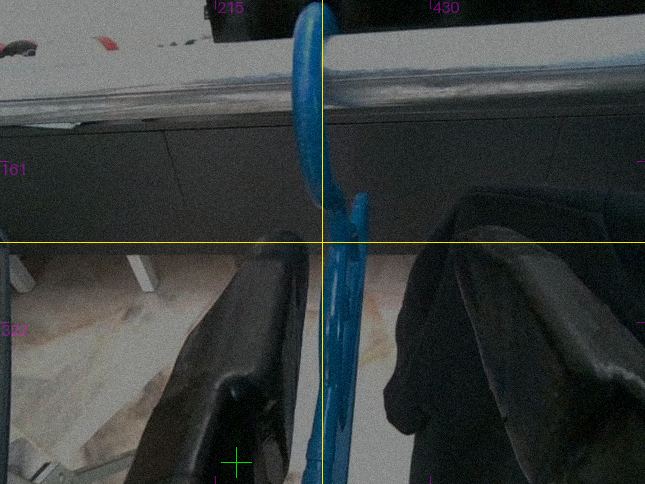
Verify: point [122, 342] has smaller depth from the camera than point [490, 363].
No.
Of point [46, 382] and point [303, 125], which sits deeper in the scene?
point [46, 382]
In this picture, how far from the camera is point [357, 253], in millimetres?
153
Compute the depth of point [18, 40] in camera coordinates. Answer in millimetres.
1189
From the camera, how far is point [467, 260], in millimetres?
91
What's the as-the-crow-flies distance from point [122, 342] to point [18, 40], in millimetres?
905
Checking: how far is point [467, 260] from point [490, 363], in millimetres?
21
